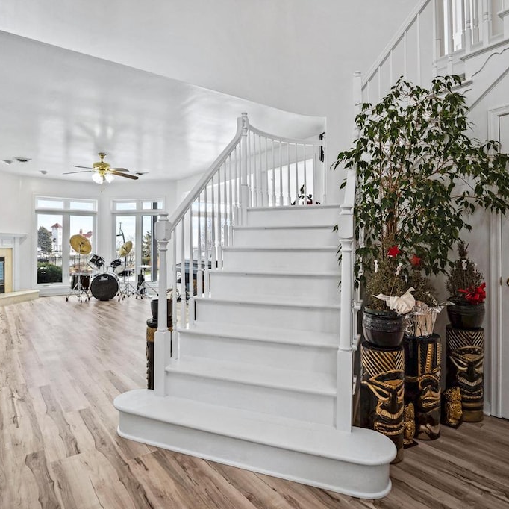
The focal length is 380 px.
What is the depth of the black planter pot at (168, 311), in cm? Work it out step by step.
Edges: (167, 298), (167, 328)
Real size ≈ 21.2 cm
Size in the image = 328 - 298 = 30 px
Depth = focal length × real size / size in the image = 380 × 21.2 / 30 = 268.5 cm
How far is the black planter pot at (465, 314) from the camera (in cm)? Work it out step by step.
Edges: (447, 313), (485, 313)
Real size ≈ 24.7 cm
Size in the image = 485 - 447 = 38 px
Depth = focal length × real size / size in the image = 380 × 24.7 / 38 = 247.0 cm
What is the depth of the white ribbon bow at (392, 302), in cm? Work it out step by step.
Edges: (374, 297), (414, 289)
Real size ≈ 21.8 cm
Size in the image = √((414 - 374)² + (297 - 289)²) = 41 px
Depth = focal length × real size / size in the image = 380 × 21.8 / 41 = 202.0 cm
